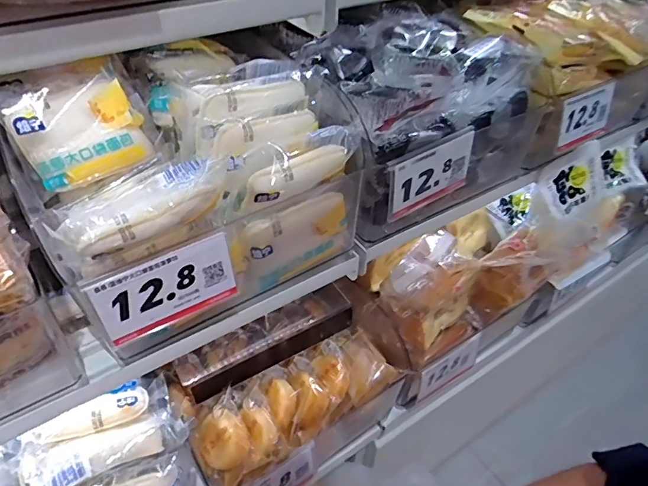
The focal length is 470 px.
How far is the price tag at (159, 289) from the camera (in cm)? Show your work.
Endpoints: (98, 318), (231, 262)
True size ≈ 10.3 cm
Size in pixels = √((231 - 98)² + (318 - 262)²) = 144 px
Distance from the camera = focal length × true size / size in pixels = 470 × 10.3 / 144 = 33.6 cm
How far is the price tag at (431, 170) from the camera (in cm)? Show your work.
Endpoints: (474, 131), (388, 222)
True size ≈ 11.8 cm
Size in pixels = √((474 - 388)² + (222 - 131)²) = 125 px
Distance from the camera = focal length × true size / size in pixels = 470 × 11.8 / 125 = 44.4 cm
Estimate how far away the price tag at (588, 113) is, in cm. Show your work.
Endpoints: (614, 82), (555, 152)
True size ≈ 10.8 cm
Size in pixels = √((614 - 555)² + (152 - 82)²) = 92 px
Distance from the camera = focal length × true size / size in pixels = 470 × 10.8 / 92 = 55.2 cm
